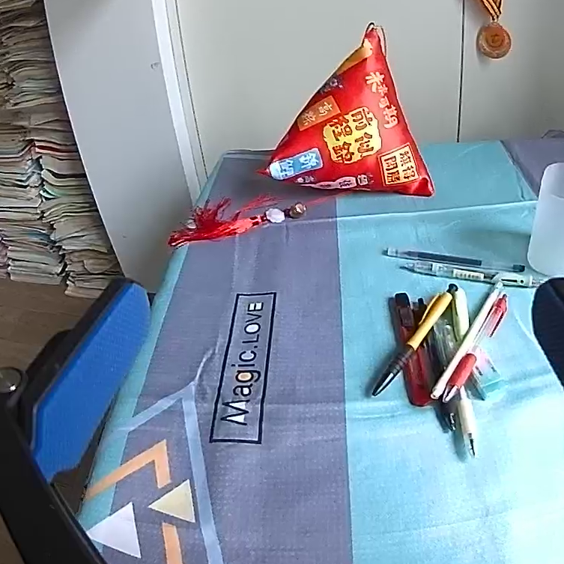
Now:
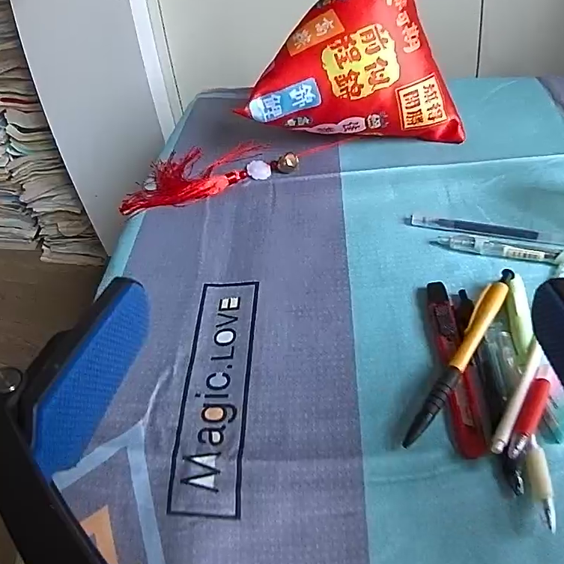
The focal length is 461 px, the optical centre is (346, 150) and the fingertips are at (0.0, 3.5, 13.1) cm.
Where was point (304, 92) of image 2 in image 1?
[310, 158]
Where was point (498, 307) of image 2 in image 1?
[443, 309]
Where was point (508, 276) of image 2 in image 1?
[452, 288]
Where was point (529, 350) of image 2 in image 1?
[464, 337]
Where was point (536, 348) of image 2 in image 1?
[470, 337]
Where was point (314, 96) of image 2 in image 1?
[318, 161]
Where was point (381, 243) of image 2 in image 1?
[365, 267]
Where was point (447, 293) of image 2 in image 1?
[409, 300]
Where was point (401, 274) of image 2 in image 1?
[378, 288]
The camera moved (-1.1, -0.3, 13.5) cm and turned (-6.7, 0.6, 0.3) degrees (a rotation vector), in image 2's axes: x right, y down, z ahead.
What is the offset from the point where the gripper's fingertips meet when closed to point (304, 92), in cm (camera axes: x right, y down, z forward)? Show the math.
Same point in image 1: (310, 158)
Lens distortion: too large to triangulate
Estimated depth ≈ 37.2 cm
Right of the camera = (x - centre x) · depth / focal length = (304 - 346) · 37.2 / 461 = -3.4 cm
Down from the camera = (y - centre y) · depth / focal length = (92 - 150) · 37.2 / 461 = -4.7 cm
Offset = (right, down, depth) - fingertips = (-3.4, -4.7, 37.2) - (0.0, 3.5, 13.1) = (-3.4, -8.2, 24.1) cm
Between the fingers? no
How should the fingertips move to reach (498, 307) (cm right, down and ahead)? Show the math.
Same point in image 1: (443, 309)
Lens distortion: too large to triangulate
Estimated depth ≈ 26.0 cm
Right of the camera ≈ 9.3 cm
Down from the camera ≈ 9.6 cm
Offset = (right, down, depth) - fingertips = (9.3, 9.6, 26.0) - (0.0, 3.5, 13.1) = (9.3, 6.1, 12.9) cm
Between the fingers? no
